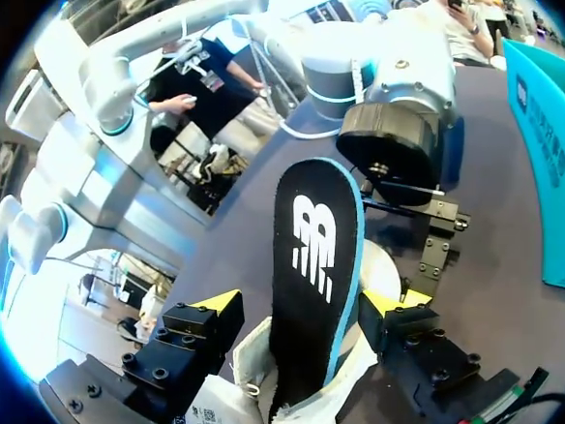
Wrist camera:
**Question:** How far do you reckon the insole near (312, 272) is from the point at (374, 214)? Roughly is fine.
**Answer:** 0.17 m.

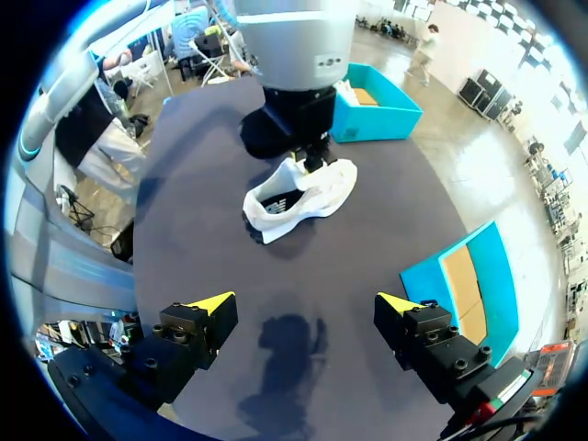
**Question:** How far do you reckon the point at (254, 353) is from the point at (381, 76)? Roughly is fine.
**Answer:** 0.99 m.

